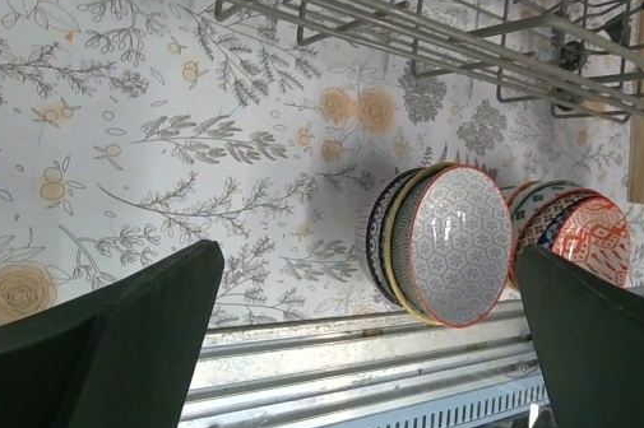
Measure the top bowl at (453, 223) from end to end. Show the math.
Physical span ≈ 11.4 cm
Opposite edges: (451, 167), (451, 326)
Span in the image = 326 - 167 = 159 px
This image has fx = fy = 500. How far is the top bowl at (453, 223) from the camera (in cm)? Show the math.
Distance from the camera = focal length × physical span / span in the image = 500 × 11.4 / 159 = 35.8 cm
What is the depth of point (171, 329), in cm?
11.4
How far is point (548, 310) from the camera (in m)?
0.123
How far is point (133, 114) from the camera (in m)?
0.330
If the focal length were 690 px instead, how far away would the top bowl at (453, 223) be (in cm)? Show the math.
Distance from the camera = focal length × physical span / span in the image = 690 × 11.4 / 159 = 49.5 cm
